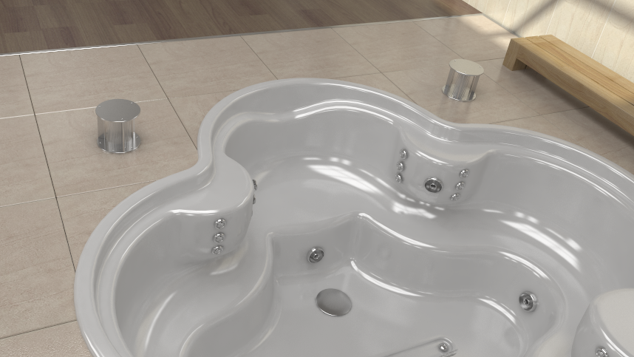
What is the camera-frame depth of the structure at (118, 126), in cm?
227.2
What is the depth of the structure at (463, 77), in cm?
286.9
